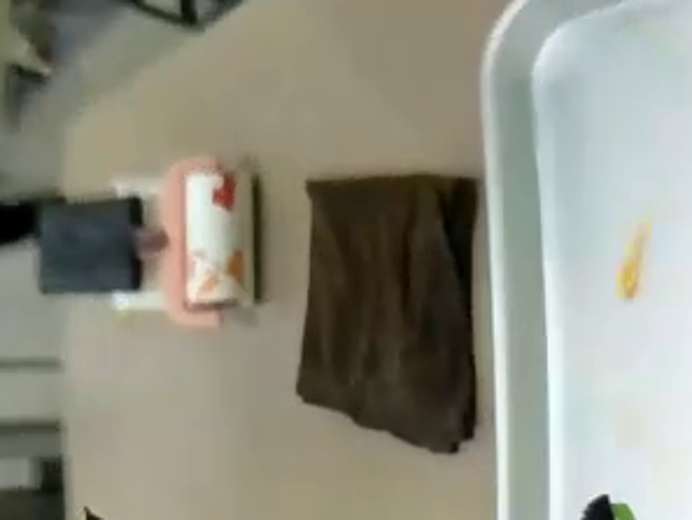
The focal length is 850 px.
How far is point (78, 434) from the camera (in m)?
1.022
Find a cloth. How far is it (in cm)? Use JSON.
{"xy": [390, 306], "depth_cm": 53.0}
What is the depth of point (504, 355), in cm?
43.0
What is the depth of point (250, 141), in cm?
69.8
